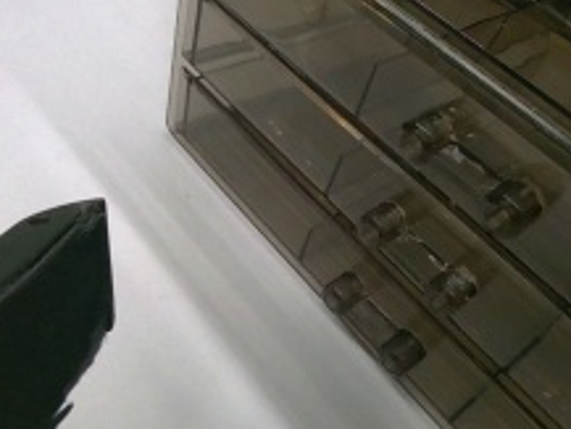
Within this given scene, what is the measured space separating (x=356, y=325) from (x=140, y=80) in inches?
5.76

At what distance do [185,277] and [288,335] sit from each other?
0.129 feet

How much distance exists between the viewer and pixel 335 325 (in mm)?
195

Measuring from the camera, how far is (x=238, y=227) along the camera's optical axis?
0.700 ft

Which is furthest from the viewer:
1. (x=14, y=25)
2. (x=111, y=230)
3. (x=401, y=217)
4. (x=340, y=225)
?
(x=14, y=25)

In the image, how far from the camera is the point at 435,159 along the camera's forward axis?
0.442 ft

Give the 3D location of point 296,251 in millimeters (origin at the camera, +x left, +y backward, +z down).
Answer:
(-4, -201, 13)

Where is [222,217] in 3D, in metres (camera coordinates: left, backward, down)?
(0.023, -0.215, 0.001)

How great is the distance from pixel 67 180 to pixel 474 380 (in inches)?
6.05

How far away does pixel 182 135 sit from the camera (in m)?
0.23

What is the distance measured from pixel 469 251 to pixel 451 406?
5.4cm

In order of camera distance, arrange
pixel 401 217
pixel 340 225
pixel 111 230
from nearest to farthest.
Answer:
pixel 401 217, pixel 340 225, pixel 111 230

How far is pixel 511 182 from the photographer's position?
0.412 ft

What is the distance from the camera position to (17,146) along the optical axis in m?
0.22

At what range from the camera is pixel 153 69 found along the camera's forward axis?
26.1cm

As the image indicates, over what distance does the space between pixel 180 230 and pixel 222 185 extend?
1.00 inches

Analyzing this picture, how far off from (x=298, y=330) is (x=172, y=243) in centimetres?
5.3

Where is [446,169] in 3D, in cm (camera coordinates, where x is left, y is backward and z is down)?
(-3.9, -13.7, -1.1)

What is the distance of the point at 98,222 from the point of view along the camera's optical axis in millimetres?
75

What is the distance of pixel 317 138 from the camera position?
17.2cm

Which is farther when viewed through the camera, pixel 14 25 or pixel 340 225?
pixel 14 25

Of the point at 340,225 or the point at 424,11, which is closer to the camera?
the point at 424,11
